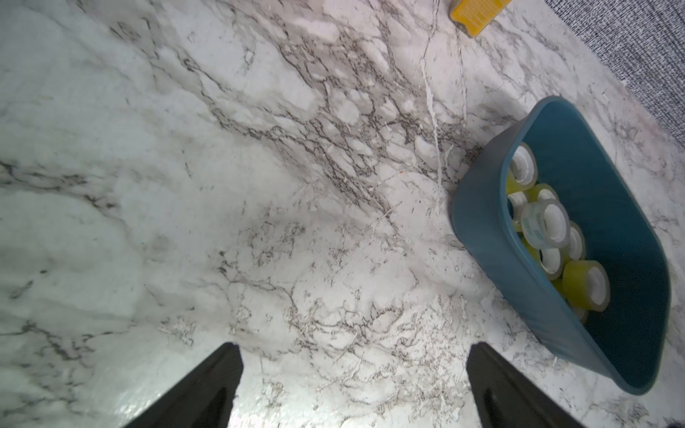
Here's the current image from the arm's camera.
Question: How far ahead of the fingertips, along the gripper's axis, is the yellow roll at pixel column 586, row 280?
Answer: About 0.128 m

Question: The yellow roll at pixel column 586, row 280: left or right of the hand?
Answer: Right

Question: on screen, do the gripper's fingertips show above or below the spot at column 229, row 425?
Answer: Above

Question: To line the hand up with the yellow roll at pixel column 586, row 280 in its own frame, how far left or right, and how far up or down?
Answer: 0.240 m right and 0.074 m down

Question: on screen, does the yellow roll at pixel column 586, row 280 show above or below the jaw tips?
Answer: Above

